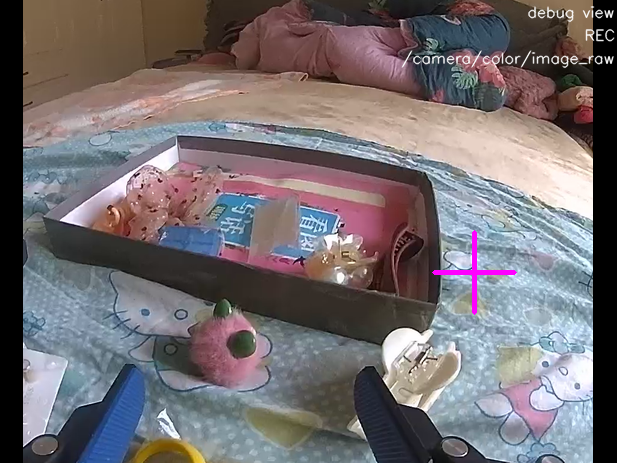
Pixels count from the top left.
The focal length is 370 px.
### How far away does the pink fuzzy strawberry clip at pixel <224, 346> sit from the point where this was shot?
It's 170 millimeters away.

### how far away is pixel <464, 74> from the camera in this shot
1075 millimeters.

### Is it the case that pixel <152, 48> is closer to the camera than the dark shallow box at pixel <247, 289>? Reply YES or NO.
NO

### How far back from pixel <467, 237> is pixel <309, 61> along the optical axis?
Approximately 948 millimeters.

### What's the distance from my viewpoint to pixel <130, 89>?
The depth is 1131 millimeters.

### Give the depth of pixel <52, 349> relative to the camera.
I'd say 181 millimeters.

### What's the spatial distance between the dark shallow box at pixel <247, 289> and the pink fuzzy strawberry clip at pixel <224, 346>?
approx 55 millimeters

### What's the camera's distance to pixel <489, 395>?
Around 175 millimeters.

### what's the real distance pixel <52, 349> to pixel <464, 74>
They're about 1281 millimeters apart.

